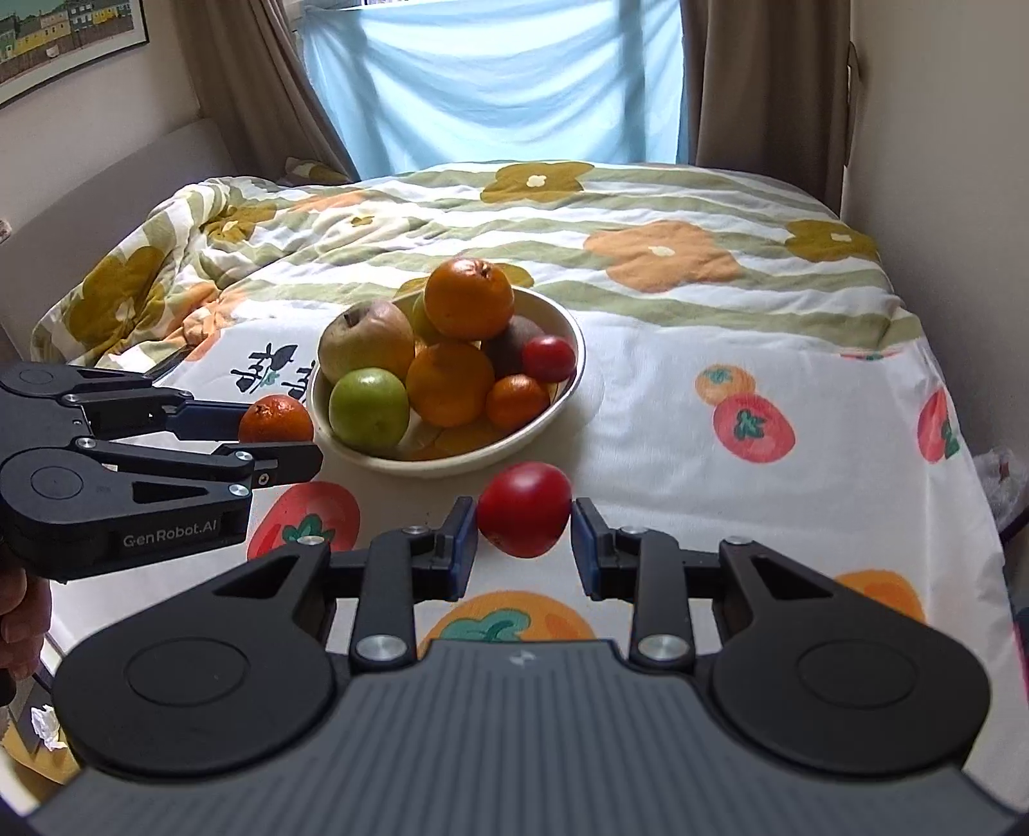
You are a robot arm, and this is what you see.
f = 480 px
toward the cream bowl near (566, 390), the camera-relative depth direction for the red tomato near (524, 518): farther
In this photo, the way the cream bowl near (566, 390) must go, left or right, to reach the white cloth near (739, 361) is right.
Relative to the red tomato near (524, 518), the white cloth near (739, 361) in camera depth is farther.
